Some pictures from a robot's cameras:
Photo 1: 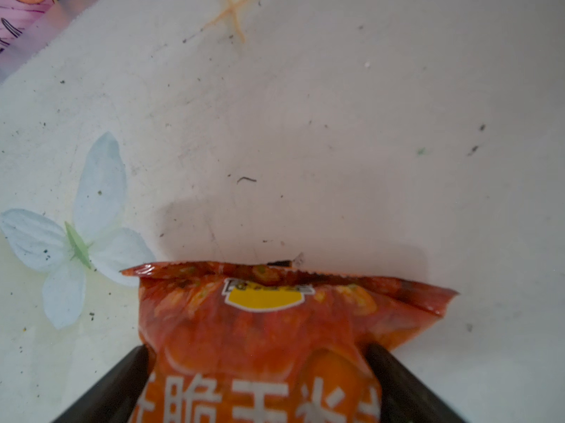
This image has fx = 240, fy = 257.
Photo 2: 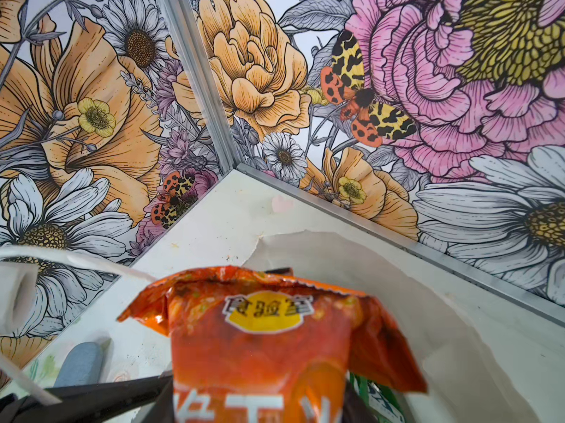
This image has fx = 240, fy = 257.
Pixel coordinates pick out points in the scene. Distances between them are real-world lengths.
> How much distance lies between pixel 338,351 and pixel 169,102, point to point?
0.56 m.
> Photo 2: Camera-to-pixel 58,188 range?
0.39 m.
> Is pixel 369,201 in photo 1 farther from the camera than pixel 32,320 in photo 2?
No.
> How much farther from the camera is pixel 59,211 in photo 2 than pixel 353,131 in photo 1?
0.29 m.
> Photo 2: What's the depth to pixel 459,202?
0.37 m.
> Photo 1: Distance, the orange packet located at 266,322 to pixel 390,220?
0.07 m.
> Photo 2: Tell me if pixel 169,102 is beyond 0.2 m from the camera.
Yes.
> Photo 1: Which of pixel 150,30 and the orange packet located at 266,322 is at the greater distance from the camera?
Pixel 150,30.
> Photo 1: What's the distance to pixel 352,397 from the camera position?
0.06 m.
